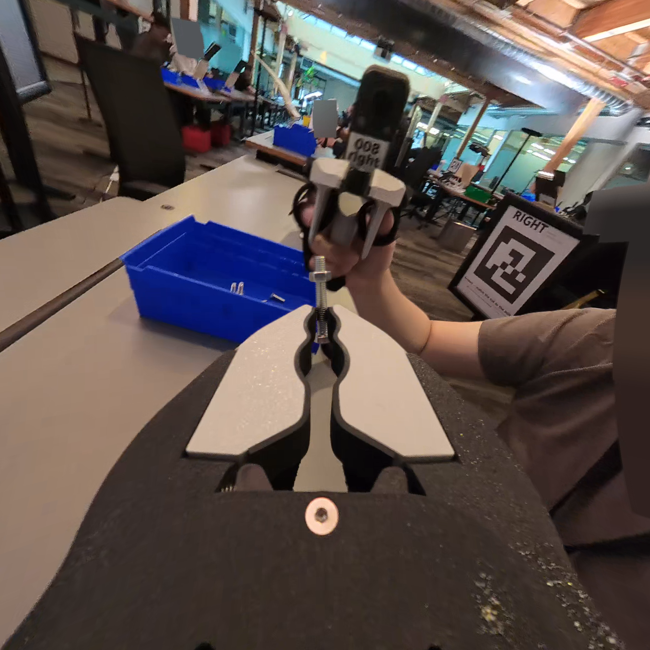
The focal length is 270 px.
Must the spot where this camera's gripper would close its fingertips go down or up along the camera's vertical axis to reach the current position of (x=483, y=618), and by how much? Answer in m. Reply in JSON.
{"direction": "down", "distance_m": 0.050}

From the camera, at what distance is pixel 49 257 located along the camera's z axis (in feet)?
1.521

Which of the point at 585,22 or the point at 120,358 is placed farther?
the point at 585,22

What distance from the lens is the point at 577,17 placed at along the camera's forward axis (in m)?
3.941

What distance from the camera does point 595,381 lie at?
310 millimetres

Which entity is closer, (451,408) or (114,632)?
(114,632)

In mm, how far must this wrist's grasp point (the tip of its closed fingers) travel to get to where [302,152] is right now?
2069

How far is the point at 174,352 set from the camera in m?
0.396

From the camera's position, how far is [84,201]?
1.982m

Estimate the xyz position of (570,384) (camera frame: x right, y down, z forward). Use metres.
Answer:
(0.297, 0.071, 0.329)

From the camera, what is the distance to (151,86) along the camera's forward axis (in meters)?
1.185

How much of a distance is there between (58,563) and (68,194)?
2.596 metres

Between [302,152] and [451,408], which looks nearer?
[451,408]

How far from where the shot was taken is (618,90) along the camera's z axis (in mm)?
4206

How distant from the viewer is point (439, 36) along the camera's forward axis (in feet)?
14.107

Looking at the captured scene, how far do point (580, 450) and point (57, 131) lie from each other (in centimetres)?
458.4

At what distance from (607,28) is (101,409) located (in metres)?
6.493

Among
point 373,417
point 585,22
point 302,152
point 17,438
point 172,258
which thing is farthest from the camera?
point 585,22

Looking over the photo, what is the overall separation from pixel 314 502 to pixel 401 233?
4.399m

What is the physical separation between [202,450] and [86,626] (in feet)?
0.096

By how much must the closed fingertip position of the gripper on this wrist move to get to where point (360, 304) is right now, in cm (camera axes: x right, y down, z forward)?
(4.9, -2.0, 23.1)

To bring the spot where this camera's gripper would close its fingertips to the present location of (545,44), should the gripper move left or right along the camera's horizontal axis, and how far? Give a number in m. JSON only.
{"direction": "right", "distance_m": 3.211}

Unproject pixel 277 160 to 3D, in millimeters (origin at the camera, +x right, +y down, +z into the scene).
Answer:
(-310, -1078, 1789)

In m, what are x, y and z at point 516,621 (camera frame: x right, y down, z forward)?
(0.027, 0.042, 0.039)

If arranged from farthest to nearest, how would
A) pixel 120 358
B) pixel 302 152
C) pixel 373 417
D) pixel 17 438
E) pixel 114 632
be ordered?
pixel 302 152 → pixel 120 358 → pixel 17 438 → pixel 373 417 → pixel 114 632

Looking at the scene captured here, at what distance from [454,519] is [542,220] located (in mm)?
829

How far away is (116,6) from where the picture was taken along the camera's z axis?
186.5cm
